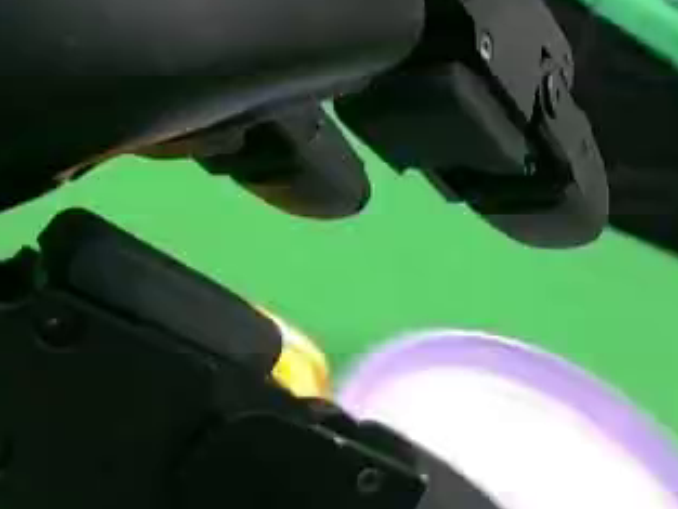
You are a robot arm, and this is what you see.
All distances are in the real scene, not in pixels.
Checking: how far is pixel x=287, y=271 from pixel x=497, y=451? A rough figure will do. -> Approximately 13 centimeters
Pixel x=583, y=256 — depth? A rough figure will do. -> Approximately 56 centimeters
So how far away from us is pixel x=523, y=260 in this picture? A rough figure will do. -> Approximately 51 centimeters
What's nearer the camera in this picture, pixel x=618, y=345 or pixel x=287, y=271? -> Pixel x=287, y=271
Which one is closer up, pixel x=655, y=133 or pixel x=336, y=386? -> Pixel x=336, y=386
